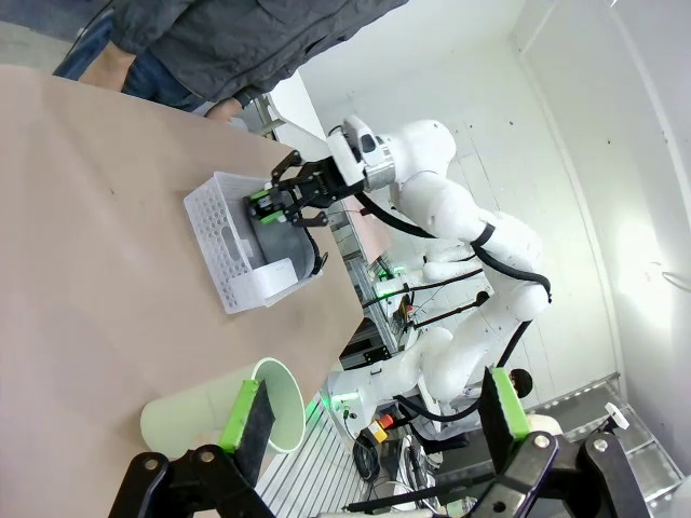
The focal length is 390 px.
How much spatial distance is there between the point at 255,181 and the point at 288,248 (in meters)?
0.141

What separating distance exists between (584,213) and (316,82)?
2466mm

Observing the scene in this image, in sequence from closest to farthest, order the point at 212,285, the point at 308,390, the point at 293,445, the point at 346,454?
the point at 293,445 → the point at 212,285 → the point at 308,390 → the point at 346,454

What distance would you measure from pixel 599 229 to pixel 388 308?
196.4 cm

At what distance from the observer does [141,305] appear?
417 millimetres

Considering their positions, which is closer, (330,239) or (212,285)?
(212,285)

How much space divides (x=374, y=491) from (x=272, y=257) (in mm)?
843

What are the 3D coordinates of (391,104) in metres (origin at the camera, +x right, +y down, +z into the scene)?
(0.397, -1.389, 3.174)

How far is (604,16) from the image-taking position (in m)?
1.406

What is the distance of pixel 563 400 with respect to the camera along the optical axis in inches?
128.10

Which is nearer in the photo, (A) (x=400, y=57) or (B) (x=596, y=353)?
(A) (x=400, y=57)

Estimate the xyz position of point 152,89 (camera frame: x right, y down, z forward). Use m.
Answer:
(-0.372, -0.340, 0.641)

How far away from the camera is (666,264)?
1831mm

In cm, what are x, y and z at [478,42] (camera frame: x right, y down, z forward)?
(108.9, -181.6, 271.2)

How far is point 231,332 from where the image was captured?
1.872 feet

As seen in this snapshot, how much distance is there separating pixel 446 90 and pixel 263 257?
113.58 inches

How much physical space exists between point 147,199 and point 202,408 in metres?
0.311

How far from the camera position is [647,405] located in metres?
2.539

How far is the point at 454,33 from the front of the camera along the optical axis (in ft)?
8.344

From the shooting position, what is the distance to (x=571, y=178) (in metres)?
2.826

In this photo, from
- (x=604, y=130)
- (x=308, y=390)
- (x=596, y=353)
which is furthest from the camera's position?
(x=596, y=353)

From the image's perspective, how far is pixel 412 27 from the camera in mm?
2382

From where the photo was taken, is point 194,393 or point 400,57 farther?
point 400,57
